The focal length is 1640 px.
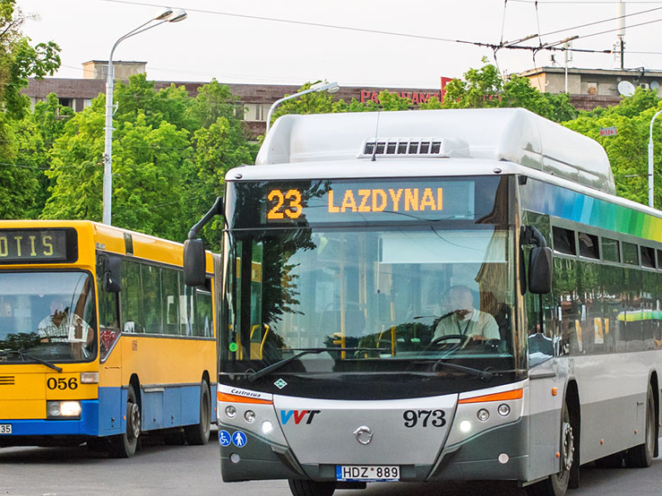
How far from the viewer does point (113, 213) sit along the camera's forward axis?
58052 millimetres

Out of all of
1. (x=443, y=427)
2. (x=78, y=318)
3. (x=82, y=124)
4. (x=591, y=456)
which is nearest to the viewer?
(x=443, y=427)

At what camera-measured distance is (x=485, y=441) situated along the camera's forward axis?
12.8 metres

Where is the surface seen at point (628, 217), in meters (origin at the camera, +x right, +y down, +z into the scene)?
(3.25, -0.34, 17.90)

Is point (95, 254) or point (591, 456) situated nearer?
point (591, 456)

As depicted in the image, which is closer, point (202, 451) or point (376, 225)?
point (376, 225)

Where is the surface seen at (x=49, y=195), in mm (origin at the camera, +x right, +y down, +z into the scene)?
(-12343, -2300, 72418)

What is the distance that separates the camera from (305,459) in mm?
13050

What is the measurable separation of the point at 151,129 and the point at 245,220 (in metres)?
56.6

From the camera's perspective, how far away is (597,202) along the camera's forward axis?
1648 centimetres

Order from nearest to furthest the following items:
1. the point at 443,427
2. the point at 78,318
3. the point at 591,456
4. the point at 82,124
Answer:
the point at 443,427 → the point at 591,456 → the point at 78,318 → the point at 82,124

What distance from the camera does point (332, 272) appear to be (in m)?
13.1

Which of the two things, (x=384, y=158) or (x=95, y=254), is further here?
(x=95, y=254)

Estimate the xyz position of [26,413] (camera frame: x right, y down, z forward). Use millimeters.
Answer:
(-3573, 1939, 19372)

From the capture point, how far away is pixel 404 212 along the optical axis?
518 inches

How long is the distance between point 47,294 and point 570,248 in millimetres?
7105

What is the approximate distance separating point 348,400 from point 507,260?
5.49 ft

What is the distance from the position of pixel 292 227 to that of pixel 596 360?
3960mm

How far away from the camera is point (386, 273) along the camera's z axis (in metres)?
13.0

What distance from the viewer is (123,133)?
64.2 m

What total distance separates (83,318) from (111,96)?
78.5ft

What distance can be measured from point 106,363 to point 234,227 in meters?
6.82

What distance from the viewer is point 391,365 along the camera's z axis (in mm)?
12840
